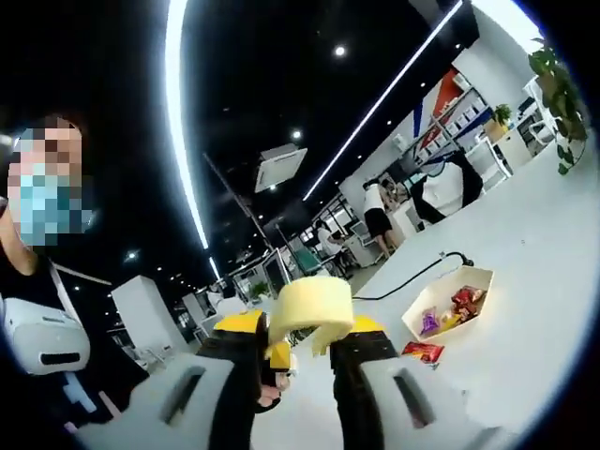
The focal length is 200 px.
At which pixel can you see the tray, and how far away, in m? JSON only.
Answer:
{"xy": [446, 302], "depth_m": 0.302}

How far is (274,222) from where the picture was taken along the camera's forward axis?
2.164m

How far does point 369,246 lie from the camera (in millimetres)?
3911

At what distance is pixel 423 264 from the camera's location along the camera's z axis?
0.581 metres

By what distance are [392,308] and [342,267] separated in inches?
172.63

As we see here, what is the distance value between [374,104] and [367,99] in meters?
0.302

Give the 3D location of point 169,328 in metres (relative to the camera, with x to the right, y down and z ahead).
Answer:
(-3.403, 2.794, 3.876)

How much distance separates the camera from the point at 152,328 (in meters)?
3.199

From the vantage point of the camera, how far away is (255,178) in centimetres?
344.2

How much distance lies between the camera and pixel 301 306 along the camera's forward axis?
0.064 meters

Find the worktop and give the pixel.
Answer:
[525,272]

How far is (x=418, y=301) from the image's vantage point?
359 millimetres

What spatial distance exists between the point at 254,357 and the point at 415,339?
0.372 m

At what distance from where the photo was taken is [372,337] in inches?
2.86

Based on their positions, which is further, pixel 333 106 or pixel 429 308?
pixel 333 106

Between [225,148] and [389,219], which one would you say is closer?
[225,148]

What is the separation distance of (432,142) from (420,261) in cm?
455.1

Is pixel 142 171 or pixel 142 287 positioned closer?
pixel 142 171

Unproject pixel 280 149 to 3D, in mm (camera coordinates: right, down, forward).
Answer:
(-277, -1236, 3130)
